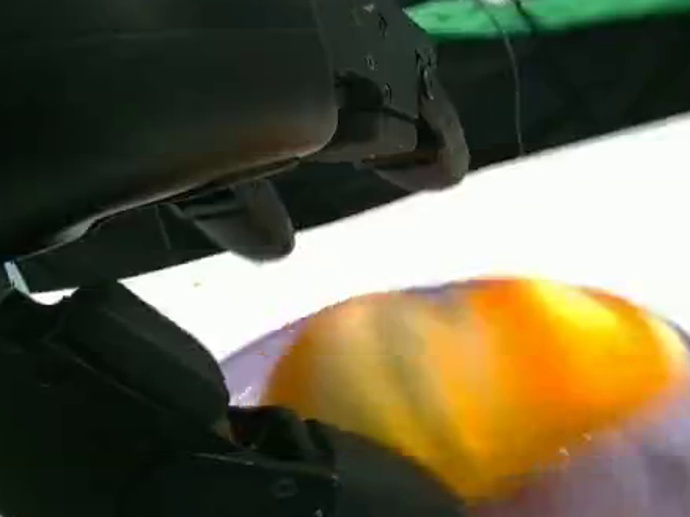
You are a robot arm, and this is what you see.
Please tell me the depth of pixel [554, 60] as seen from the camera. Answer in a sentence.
Pixel [554, 60] sits about 733 millimetres away.
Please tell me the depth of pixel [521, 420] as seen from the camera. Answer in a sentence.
Pixel [521, 420] sits about 136 millimetres away.
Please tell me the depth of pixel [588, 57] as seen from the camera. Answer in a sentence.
Pixel [588, 57] sits about 735 millimetres away.
